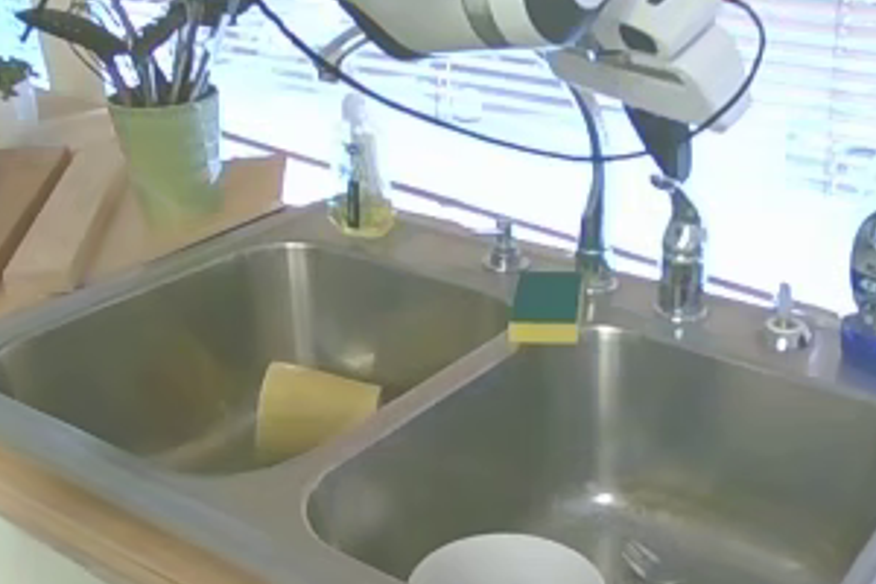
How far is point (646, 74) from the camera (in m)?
0.856
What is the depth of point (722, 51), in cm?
80.7
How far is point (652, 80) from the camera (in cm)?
85.1
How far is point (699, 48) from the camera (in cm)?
80.1
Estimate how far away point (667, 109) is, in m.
0.865
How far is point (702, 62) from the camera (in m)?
0.800
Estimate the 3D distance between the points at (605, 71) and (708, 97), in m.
0.115
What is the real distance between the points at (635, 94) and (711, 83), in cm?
9.3
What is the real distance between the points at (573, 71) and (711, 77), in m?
0.162
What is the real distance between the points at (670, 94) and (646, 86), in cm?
2.5
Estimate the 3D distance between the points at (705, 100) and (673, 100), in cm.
4.4
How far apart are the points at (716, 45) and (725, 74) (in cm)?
2.2
